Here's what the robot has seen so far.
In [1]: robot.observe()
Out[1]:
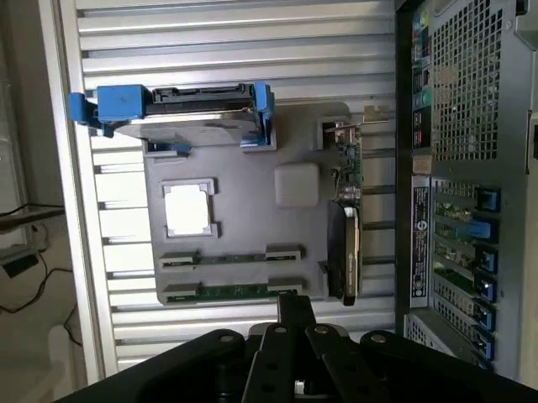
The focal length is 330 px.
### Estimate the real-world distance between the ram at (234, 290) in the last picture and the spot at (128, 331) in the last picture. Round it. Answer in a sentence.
A string stretched from the ram at (234, 290) in the last picture to the spot at (128, 331) in the last picture would measure 14cm.

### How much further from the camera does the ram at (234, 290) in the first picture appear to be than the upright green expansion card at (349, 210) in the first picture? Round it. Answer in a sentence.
The offset in depth of the ram at (234, 290) in the first picture relative to the upright green expansion card at (349, 210) in the first picture is 7cm.

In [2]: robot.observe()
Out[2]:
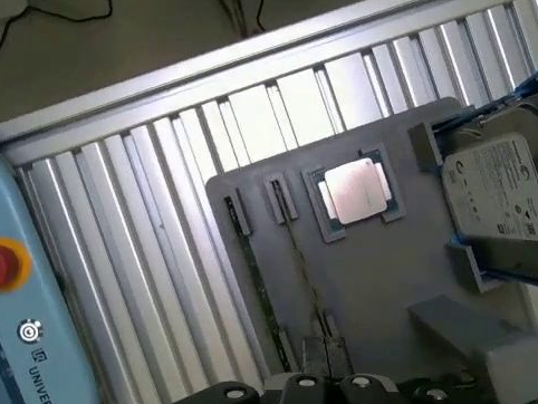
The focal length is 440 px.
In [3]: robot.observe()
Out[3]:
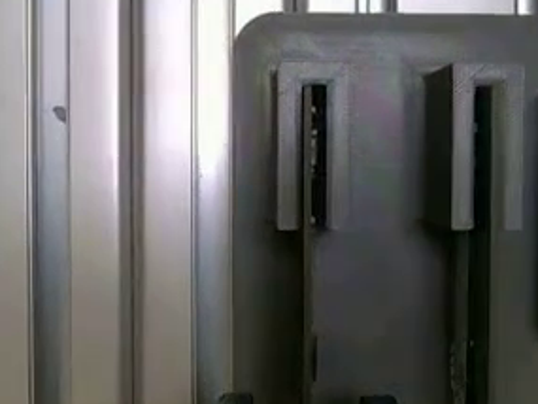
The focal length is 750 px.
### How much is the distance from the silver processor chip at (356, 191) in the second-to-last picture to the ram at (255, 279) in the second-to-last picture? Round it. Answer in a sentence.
The 3D distance between the silver processor chip at (356, 191) in the second-to-last picture and the ram at (255, 279) in the second-to-last picture comes to 10cm.

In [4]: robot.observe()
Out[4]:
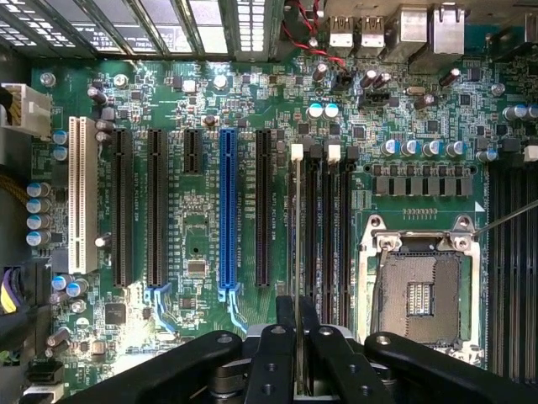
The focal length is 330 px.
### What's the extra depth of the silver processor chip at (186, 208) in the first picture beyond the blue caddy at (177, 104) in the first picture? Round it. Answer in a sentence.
Measured from the camera, the silver processor chip at (186, 208) in the first picture sits behind the blue caddy at (177, 104) in the first picture by 14cm.

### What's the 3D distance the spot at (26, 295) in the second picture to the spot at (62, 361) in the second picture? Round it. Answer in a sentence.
distance from the spot at (26, 295) in the second picture to the spot at (62, 361) in the second picture is roughly 5cm

